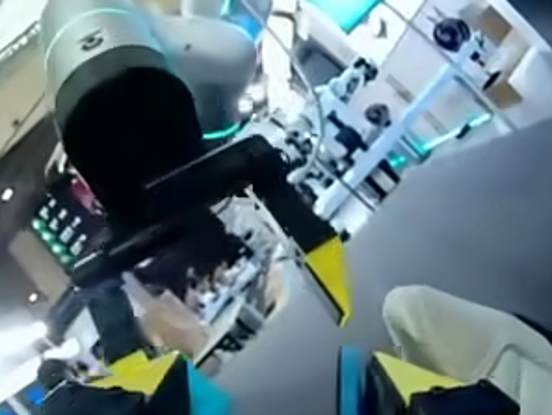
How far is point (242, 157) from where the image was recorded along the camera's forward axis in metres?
0.211

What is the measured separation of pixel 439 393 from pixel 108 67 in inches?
6.76

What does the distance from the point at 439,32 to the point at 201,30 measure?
10.420ft

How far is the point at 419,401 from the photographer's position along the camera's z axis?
3.03 inches

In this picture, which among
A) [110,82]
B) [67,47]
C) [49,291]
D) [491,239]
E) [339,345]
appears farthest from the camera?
[49,291]

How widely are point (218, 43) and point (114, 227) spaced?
0.215m

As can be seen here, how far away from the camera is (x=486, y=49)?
2.202m

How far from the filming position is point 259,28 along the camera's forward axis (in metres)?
0.649

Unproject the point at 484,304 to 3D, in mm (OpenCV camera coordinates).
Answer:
(168, 78, 280)

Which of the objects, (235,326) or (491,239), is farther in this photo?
(235,326)

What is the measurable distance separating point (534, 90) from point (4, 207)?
282.90 inches

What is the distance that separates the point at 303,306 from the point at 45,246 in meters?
6.562

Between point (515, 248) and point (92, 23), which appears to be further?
point (515, 248)

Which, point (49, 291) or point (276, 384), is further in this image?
point (49, 291)

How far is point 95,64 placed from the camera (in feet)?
0.521

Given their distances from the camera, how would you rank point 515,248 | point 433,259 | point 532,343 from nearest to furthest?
point 532,343 → point 515,248 → point 433,259

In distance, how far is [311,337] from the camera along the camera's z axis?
1.968ft

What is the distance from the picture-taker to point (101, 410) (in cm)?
7.2

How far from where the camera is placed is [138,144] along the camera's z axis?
183 mm

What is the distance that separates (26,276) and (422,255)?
7.141 m

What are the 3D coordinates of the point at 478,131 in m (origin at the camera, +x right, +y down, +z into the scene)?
(1.962, -0.739, 3.408)

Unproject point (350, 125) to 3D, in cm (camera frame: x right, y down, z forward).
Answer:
(61.7, -67.9, 318.3)

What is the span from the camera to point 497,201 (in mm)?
396
